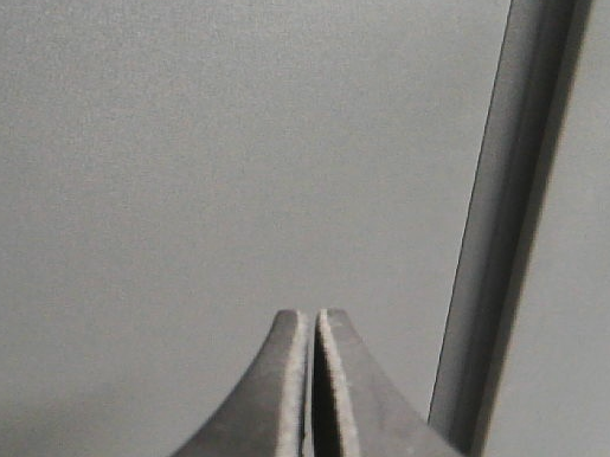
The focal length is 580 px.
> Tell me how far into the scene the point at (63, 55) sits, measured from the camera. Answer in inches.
I'd estimate 6.6 inches.
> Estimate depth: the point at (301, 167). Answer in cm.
The point at (301, 167) sits about 22.3 centimetres away.
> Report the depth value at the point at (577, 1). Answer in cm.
Looks like 26.0 centimetres.
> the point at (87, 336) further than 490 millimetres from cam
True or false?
False
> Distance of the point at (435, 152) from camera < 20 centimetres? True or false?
False
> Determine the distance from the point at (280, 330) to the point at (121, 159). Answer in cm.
It's about 10.9 centimetres.
